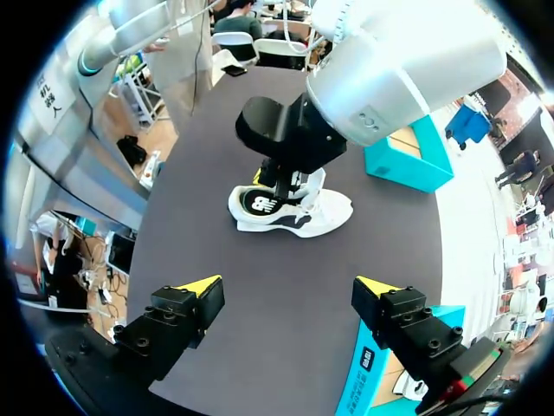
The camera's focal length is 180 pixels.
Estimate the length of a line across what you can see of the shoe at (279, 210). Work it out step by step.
Physical size ~ 27.0 cm
Endpoints: (234, 218), (349, 199)
Apparent size = sqrt((349 - 234)**2 + (218 - 199)**2) = 117 px
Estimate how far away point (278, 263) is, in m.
0.416
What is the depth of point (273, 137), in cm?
17.6
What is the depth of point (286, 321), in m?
0.370
